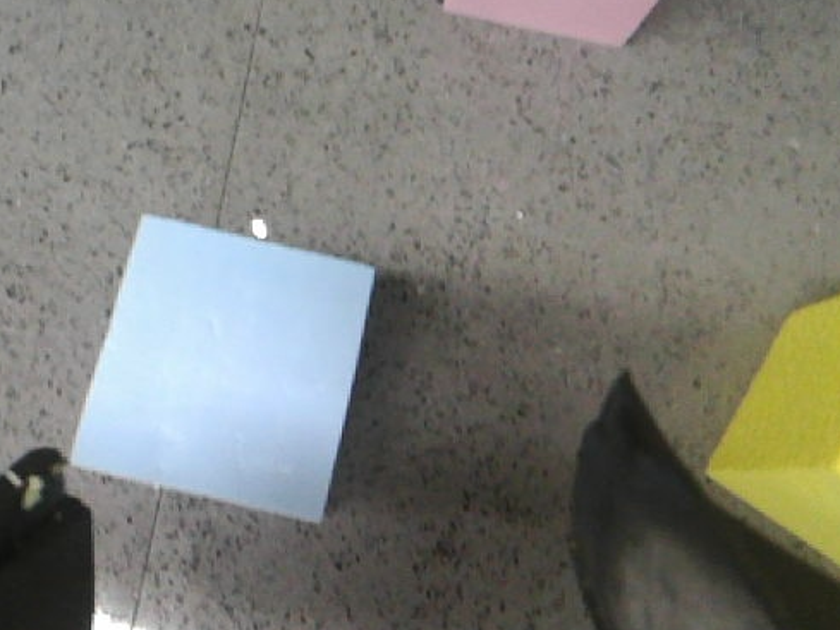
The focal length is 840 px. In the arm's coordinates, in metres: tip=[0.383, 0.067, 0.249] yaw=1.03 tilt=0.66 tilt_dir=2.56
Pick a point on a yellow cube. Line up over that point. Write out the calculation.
Yellow cube: at (789, 455)
Going straight down, the gripper lands at: (318, 515)
Offset right in the image ≈ 0.119 m
Offset up in the image ≈ 0.013 m
Image right, in the arm's axes = (cos(yaw), sin(yaw)) = (cos(1.03), sin(1.03)) = (0.515, 0.857)
Image up, in the arm's axes = (-sin(yaw), cos(yaw)) = (-0.857, 0.515)
Move = offset right * image right + offset up * image up = 0.119 * (0.515, 0.857) + 0.013 * (-0.857, 0.515) = (0.050, 0.109) m
Goal = tip + move = (0.383, 0.067) + (0.050, 0.109) = (0.433, 0.176) m
Distance to move = sqrt(0.050^2 + 0.109^2) = 0.120 m
Already lined up (within 0.02 m)? 0.120 >= 0.02, so no
